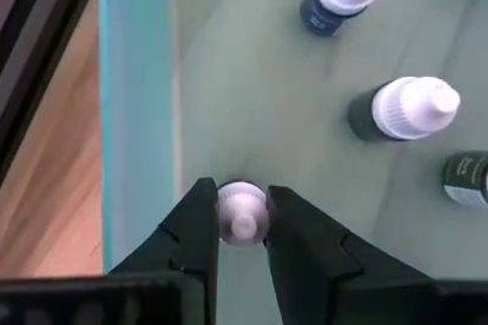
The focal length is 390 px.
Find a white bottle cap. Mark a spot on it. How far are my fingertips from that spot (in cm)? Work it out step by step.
Where the fingertips would meet: at (246, 198), depth ≈ 11.0 cm
White bottle cap: at (244, 212), depth ≈ 9.5 cm
Forward = object depth − fingertip depth = 9.5 − 11.0 = -1.5 cm
Right of the fingertips ≈ -0.2 cm
Down from the fingertips ≈ 0.1 cm
Distance = √(forward² + right² + down²) = √((-1.5)² + (-0.2)² + 0.1²) = 1.5 cm
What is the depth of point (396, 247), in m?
0.137
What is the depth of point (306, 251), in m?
0.072
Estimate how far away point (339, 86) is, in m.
0.140
